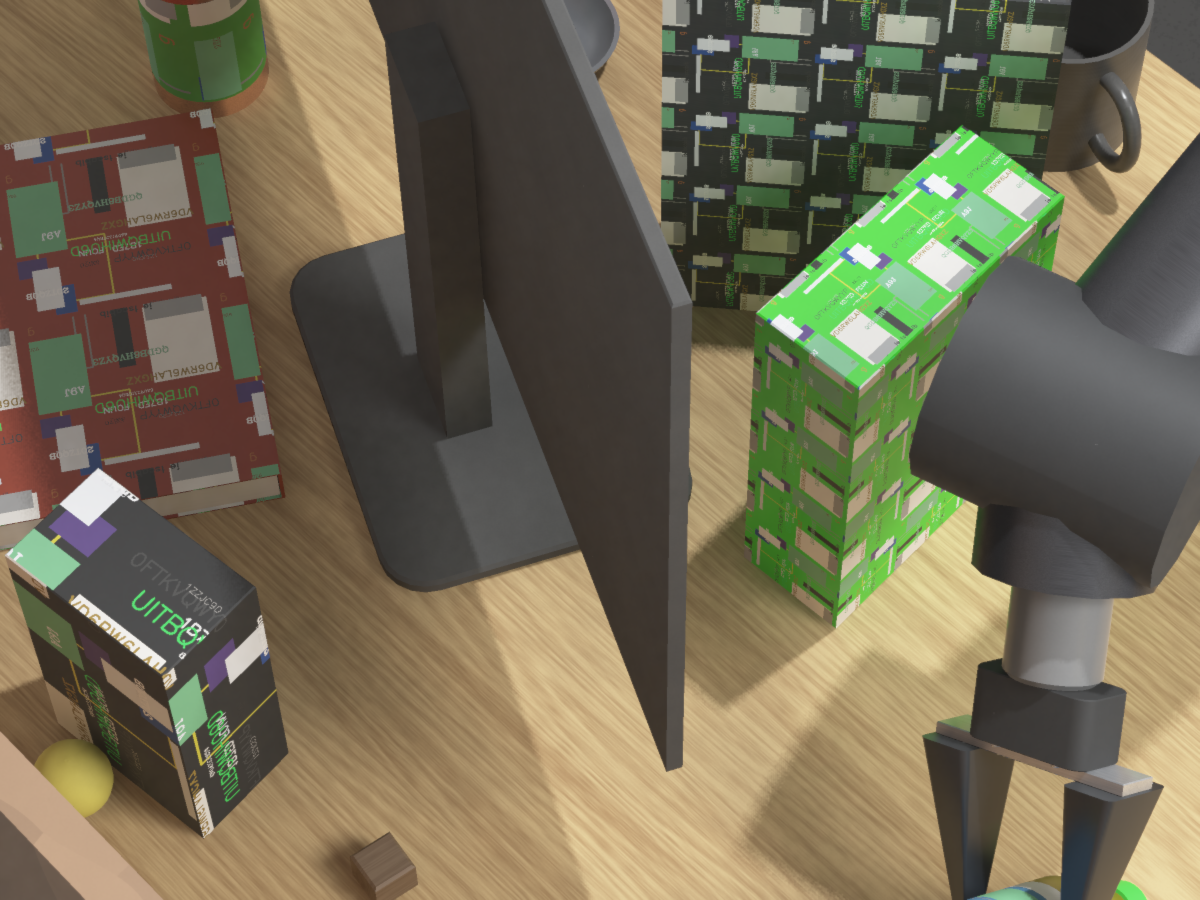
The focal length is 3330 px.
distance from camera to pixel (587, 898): 1.63 m
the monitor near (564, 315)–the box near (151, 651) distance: 0.25 m
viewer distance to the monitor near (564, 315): 1.45 m
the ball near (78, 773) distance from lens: 1.62 m
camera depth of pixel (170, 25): 1.82 m
